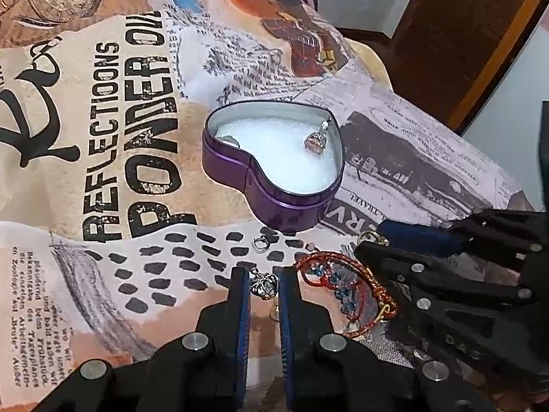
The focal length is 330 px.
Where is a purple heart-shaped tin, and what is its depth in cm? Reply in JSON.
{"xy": [285, 210], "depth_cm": 19.6}
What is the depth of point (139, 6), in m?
0.44
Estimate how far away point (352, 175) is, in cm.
25.4
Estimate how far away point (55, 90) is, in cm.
22.1
